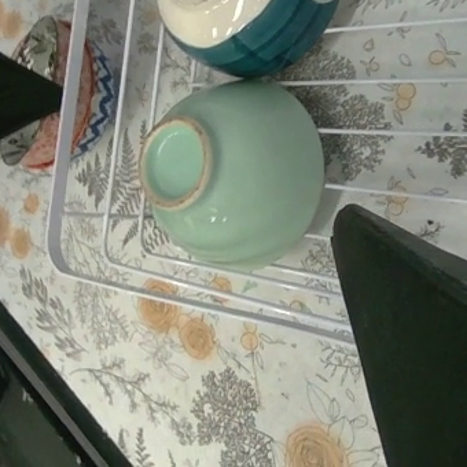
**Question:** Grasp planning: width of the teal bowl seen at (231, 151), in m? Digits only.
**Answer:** 0.101

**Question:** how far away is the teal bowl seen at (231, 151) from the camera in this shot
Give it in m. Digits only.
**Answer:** 0.313

